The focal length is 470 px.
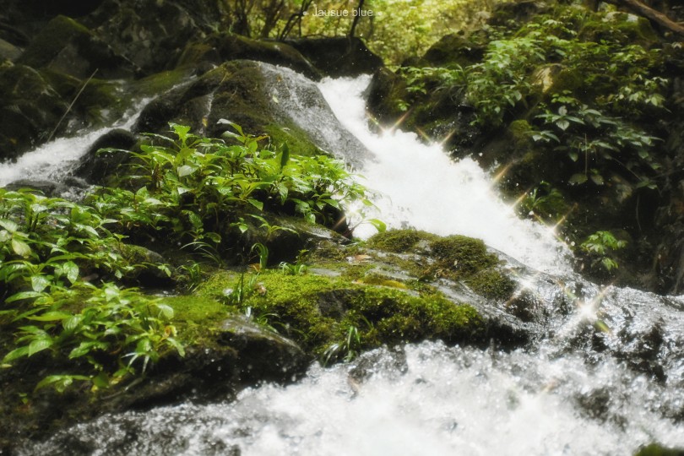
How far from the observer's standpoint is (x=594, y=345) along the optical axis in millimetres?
3227

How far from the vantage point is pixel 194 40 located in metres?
12.4

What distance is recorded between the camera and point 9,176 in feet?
22.7

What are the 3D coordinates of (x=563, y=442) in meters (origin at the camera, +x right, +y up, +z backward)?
(1.12, -1.09, -2.36)

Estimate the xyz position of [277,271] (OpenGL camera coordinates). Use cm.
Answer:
(-49, -33, -350)

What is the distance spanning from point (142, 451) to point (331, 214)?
2986mm

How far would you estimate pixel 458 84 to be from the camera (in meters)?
8.66

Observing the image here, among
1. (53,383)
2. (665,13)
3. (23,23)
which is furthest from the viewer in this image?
(23,23)

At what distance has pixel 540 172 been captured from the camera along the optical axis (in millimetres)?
7172

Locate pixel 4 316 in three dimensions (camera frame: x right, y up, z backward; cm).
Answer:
(-182, -48, -251)

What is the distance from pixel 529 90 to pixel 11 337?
315 inches

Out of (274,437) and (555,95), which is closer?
(274,437)

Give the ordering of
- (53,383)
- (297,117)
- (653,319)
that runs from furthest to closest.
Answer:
(297,117)
(653,319)
(53,383)

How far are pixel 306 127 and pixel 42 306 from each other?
192 inches

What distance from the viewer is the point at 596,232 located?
646cm

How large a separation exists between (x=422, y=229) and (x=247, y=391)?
13.6ft

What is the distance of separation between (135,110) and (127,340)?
8207 mm

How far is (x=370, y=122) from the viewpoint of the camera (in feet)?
31.8

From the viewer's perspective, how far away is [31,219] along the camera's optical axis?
2957 millimetres

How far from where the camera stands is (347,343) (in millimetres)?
2795

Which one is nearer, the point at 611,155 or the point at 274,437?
the point at 274,437

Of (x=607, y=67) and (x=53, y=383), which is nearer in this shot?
(x=53, y=383)

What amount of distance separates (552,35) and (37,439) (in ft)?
34.6
